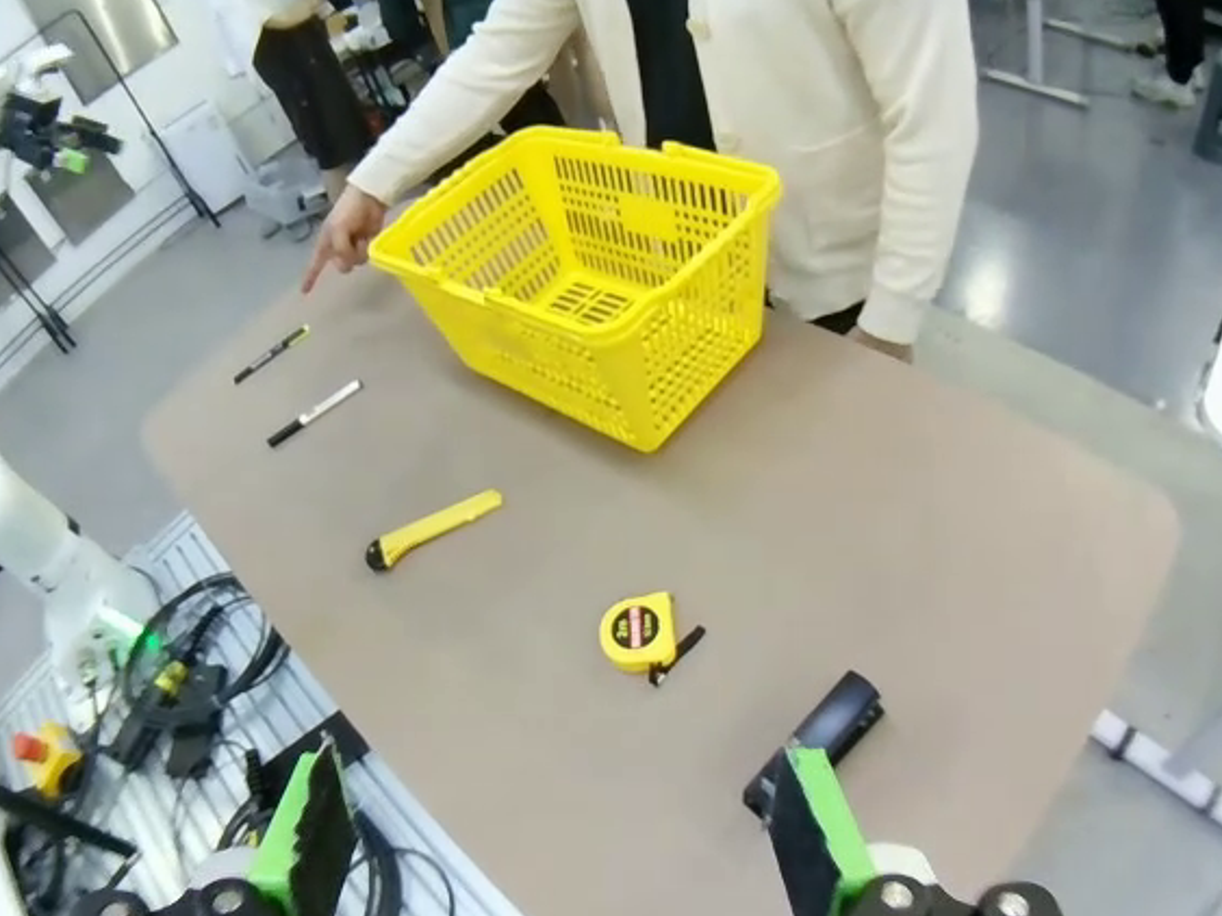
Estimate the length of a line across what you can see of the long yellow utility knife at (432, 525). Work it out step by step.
Actual size ≈ 14.1 cm
Endpoints: (367, 562), (494, 491)
Size in the image = √((494 − 367)² + (562 − 491)²) = 145 px
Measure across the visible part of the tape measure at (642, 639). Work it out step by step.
Actual size ≈ 6.1 cm
Endpoints: (617, 665), (672, 610)
Size in the image = √((672 − 617)² + (665 − 610)²) = 78 px
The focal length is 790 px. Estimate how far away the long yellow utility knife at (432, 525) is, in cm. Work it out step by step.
Distance = focal length × actual size ÷ size in the image = 790 × 14.1 ÷ 145 = 76.8 cm
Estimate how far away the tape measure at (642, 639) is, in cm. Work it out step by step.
Distance = focal length × actual size ÷ size in the image = 790 × 6.1 ÷ 78 = 61.8 cm
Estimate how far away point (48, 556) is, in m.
0.858
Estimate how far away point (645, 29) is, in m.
0.717
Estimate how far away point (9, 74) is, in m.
0.685
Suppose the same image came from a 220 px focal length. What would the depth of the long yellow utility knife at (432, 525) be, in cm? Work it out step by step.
Distance = focal length × actual size ÷ size in the image = 220 × 14.1 ÷ 145 = 21.4 cm
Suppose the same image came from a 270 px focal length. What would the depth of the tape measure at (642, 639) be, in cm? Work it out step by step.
Distance = focal length × actual size ÷ size in the image = 270 × 6.1 ÷ 78 = 21.1 cm
